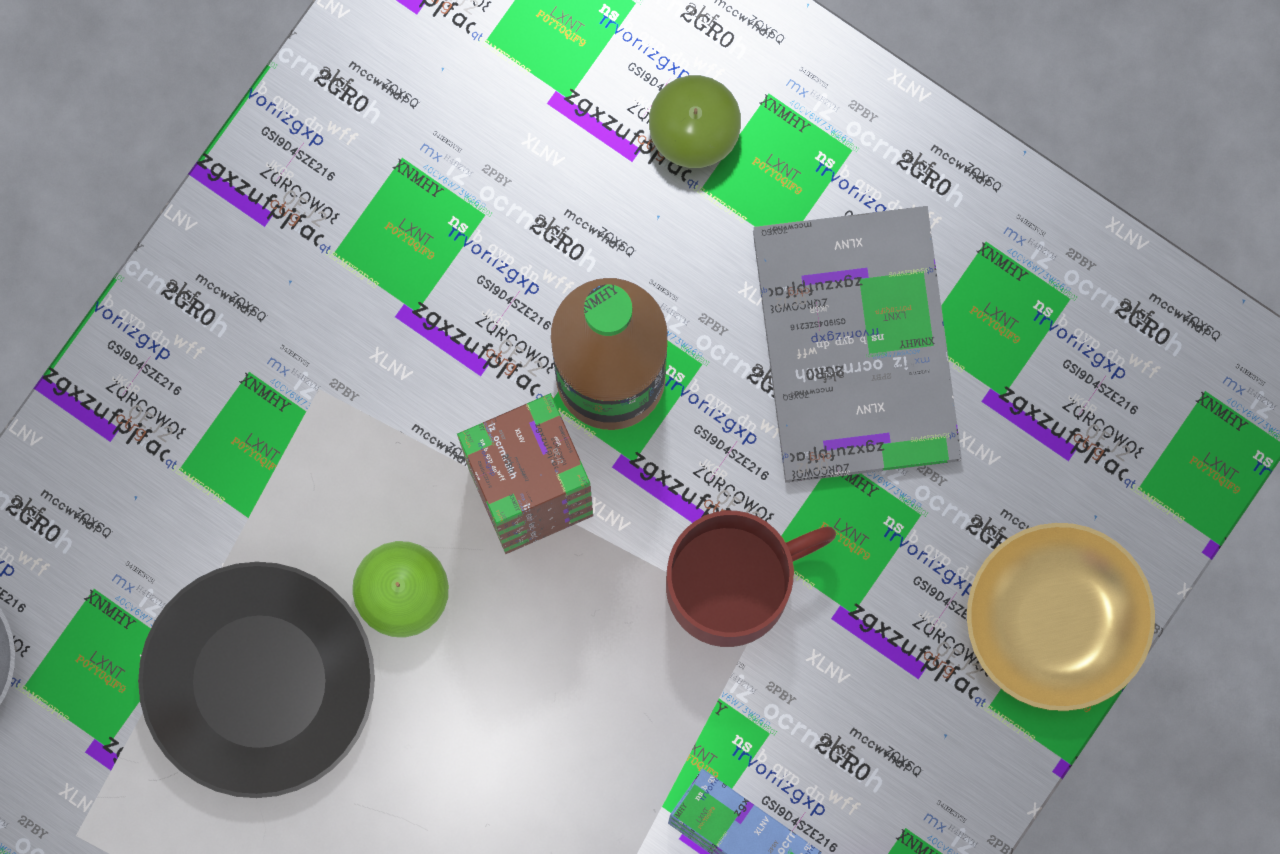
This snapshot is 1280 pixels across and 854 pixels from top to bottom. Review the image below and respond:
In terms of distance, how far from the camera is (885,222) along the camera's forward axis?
2.910 m

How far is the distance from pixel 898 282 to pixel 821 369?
0.081m

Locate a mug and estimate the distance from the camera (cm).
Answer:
(734, 576), 289.1 cm

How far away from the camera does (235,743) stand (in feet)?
9.435

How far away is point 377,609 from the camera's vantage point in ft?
9.308

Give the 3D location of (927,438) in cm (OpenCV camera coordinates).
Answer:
(19.7, 0.8, 289.1)

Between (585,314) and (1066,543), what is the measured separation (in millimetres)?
448

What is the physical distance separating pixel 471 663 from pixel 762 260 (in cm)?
34.2

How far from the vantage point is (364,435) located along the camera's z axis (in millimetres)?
2907

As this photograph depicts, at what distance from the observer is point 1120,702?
3691 millimetres

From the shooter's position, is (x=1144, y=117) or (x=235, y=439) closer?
(x=235, y=439)

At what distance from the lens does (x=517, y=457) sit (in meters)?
2.700

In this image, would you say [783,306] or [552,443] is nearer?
[552,443]

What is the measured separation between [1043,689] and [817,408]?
0.246 metres

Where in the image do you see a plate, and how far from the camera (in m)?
[256, 679], 2.881 m

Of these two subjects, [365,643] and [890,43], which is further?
[890,43]

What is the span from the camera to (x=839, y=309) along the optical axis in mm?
2902

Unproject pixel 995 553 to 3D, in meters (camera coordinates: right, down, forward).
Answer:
(0.242, 0.086, 2.867)

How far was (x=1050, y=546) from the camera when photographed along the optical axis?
9.462ft
